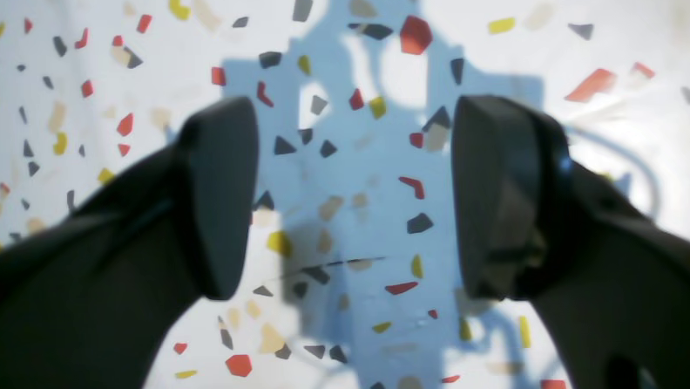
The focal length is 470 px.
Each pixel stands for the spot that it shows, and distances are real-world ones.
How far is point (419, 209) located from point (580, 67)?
0.08 meters

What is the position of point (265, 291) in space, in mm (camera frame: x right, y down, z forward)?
(-36, 44, 221)

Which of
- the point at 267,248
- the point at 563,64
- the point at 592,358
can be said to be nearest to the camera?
the point at 592,358

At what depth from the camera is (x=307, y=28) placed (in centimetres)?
18.7

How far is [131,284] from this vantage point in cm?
7.8

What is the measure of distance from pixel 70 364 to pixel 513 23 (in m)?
0.16

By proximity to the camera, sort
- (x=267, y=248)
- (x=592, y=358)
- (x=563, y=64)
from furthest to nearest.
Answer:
(x=267, y=248), (x=563, y=64), (x=592, y=358)

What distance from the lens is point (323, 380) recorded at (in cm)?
22.0

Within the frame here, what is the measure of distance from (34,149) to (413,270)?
207 mm

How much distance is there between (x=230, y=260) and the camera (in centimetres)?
10.5

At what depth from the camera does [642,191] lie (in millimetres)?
157

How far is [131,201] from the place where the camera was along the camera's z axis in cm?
8.0

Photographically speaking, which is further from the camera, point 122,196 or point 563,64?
point 563,64

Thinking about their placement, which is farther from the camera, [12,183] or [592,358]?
[12,183]

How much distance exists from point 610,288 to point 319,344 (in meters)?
0.16

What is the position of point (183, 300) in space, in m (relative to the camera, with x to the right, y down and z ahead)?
(-0.031, 0.020, 0.095)

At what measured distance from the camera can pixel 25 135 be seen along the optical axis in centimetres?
25.4

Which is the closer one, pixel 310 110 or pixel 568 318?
pixel 568 318

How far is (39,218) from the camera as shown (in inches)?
10.32

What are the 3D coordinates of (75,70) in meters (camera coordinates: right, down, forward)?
(-0.131, -0.061, 0.233)

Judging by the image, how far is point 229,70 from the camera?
20.4cm

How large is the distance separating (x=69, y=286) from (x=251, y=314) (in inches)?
6.58
